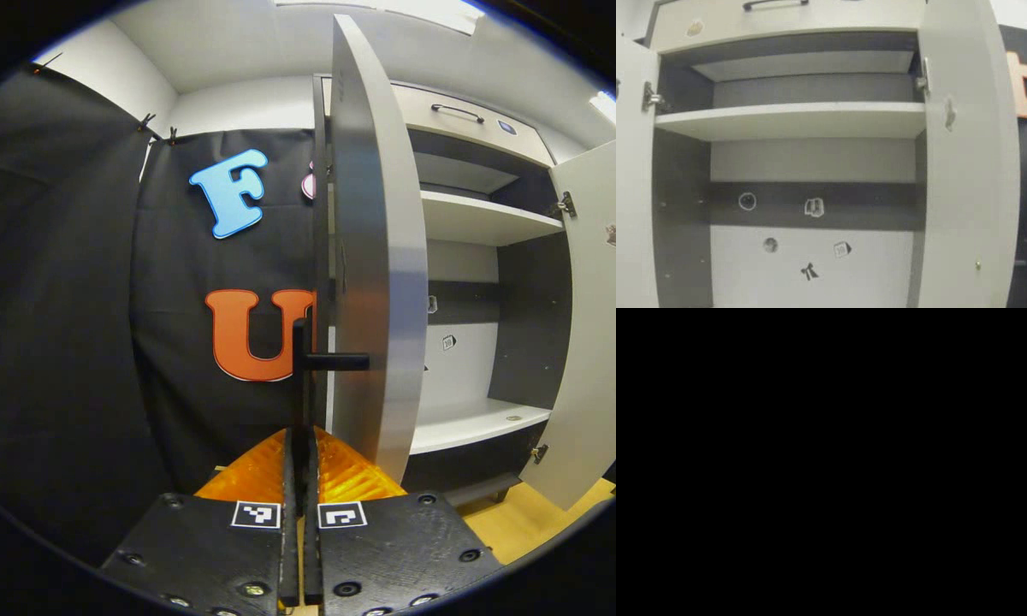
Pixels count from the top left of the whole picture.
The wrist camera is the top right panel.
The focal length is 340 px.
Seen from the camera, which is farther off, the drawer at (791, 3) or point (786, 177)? point (786, 177)
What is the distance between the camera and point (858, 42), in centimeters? 58.4
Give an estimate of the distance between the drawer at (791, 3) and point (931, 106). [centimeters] 31.9
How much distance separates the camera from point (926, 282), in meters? 0.441
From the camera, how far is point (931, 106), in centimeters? 47.4
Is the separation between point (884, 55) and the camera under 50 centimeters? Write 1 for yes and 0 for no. 0
